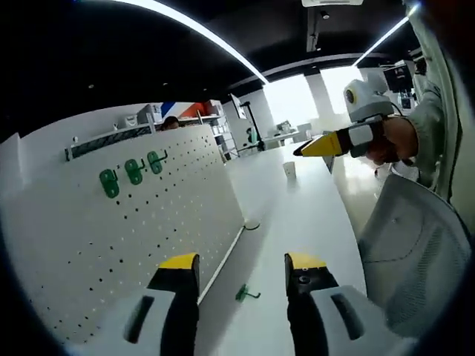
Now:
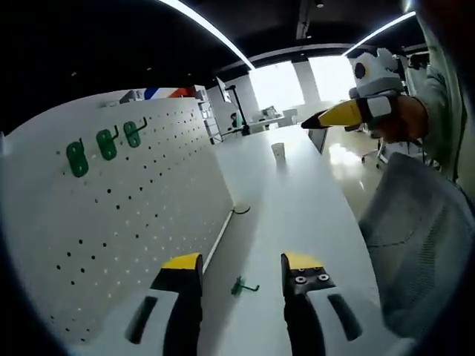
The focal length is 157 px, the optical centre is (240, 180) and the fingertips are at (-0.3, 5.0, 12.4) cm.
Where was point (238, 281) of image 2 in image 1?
[242, 288]
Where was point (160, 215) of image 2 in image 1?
[178, 230]
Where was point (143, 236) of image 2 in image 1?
[163, 247]
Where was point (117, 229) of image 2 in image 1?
[142, 241]
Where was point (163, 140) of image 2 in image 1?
[181, 166]
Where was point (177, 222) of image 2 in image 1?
[192, 235]
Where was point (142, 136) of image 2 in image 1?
[163, 164]
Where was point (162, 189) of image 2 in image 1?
[181, 208]
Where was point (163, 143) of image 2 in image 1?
[181, 169]
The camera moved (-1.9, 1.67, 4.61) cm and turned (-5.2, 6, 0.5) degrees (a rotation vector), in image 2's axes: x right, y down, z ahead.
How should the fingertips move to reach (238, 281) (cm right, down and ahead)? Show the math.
In image 1: (242, 288)
Lens distortion: too large to triangulate
Depth ≈ 25.3 cm
Right of the camera ≈ -0.4 cm
Down from the camera ≈ 18.9 cm
Offset = (right, down, depth) - fingertips = (-0.4, 18.9, 25.3) - (-0.3, 5.0, 12.4) = (-0.1, 13.9, 12.9) cm
If I closed now, would that point be between the fingertips? no
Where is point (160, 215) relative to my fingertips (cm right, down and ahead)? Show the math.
In image 1: (178, 230)
Lens distortion: too large to triangulate
Depth ≈ 23.6 cm
Right of the camera ≈ -13.4 cm
Down from the camera ≈ 5.8 cm
Offset = (right, down, depth) - fingertips = (-13.4, 5.8, 23.6) - (-0.3, 5.0, 12.4) = (-13.1, 0.8, 11.2) cm
If I closed now, would that point be between the fingertips? no
